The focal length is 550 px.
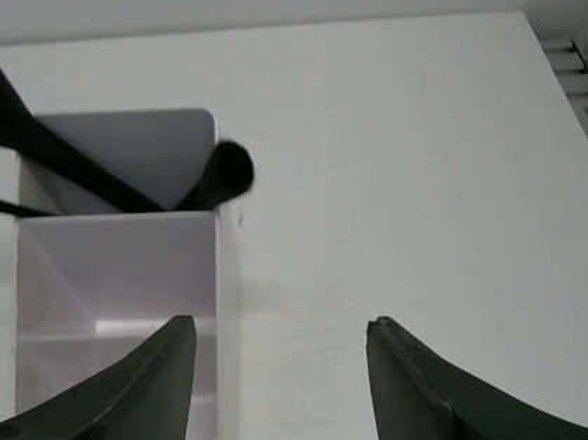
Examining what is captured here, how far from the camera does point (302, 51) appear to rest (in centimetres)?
49.2

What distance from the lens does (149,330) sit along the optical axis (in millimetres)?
340

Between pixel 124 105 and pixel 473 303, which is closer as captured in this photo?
pixel 473 303

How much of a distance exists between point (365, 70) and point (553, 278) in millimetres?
230

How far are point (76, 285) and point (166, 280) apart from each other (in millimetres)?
49

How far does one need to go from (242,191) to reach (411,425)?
0.496ft

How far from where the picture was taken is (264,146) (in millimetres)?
430

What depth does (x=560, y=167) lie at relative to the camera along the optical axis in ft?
1.362

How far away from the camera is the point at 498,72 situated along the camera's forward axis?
0.475m

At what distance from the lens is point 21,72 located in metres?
0.482

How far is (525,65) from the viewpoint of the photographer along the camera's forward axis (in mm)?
481

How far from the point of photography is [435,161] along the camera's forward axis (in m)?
0.419

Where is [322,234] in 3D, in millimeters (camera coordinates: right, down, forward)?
(19, 10, 383)

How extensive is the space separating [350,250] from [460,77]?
19.9 cm

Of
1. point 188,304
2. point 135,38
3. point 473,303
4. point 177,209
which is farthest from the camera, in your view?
point 135,38

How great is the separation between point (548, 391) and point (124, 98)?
1.251 feet

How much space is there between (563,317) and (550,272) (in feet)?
0.107

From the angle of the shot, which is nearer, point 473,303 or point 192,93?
point 473,303

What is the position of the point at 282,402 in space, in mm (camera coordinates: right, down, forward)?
(-7, 106, 316)

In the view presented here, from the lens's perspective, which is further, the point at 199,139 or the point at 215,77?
the point at 215,77

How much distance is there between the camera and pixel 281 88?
465 millimetres

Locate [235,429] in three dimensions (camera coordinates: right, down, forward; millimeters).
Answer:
(-32, 114, 293)

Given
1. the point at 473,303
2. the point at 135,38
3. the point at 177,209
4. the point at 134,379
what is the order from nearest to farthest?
the point at 134,379, the point at 177,209, the point at 473,303, the point at 135,38
